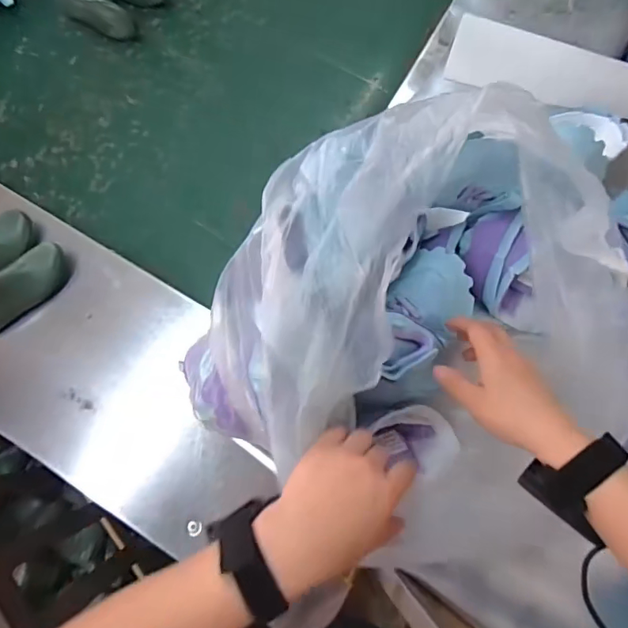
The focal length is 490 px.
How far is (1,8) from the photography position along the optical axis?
72.7 cm

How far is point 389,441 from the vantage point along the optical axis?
505 mm

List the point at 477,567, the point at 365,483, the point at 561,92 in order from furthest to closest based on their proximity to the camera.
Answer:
the point at 561,92 → the point at 477,567 → the point at 365,483

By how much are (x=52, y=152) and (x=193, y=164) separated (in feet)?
0.720

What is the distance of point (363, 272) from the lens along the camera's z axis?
346mm

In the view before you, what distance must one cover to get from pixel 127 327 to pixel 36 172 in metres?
0.280

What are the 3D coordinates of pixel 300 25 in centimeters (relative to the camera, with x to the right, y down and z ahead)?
(-2.0, -43.4, 69.4)

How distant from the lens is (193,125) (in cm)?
67.1

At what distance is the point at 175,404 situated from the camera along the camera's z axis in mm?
606

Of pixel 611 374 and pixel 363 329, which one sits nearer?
pixel 363 329

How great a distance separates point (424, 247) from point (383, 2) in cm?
43.2

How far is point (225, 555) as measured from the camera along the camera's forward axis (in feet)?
1.034

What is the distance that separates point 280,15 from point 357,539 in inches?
27.84

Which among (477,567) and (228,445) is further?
(228,445)

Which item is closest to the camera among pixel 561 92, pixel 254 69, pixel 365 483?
pixel 365 483

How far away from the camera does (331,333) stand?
0.361 metres

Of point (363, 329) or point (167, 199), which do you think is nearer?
point (363, 329)

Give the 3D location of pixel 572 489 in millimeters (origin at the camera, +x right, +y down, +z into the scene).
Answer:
(176, 118, 337)

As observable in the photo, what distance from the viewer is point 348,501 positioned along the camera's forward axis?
13.66 inches

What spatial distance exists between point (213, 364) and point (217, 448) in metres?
0.164

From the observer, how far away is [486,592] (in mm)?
492

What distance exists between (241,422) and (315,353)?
0.137 m

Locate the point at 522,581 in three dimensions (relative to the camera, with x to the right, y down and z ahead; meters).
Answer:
(0.202, 0.256, 0.489)
